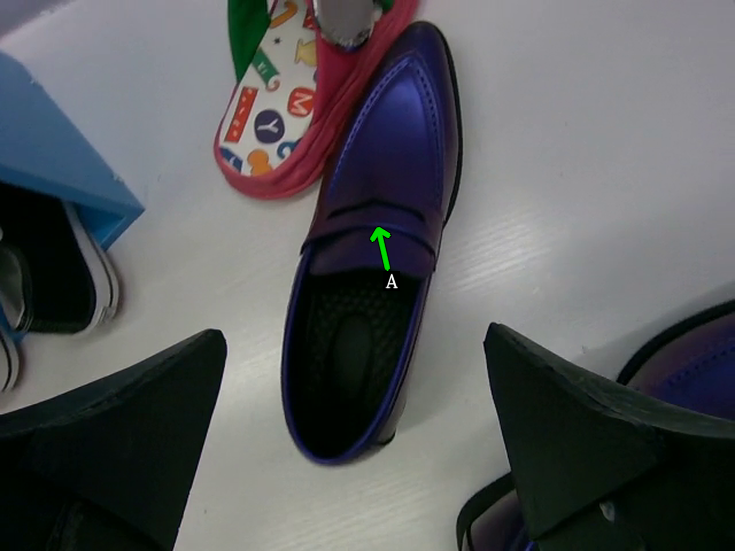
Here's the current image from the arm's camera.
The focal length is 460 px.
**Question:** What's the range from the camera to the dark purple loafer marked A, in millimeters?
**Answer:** 261 millimetres

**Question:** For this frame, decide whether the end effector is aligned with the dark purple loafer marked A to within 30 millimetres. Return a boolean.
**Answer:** False

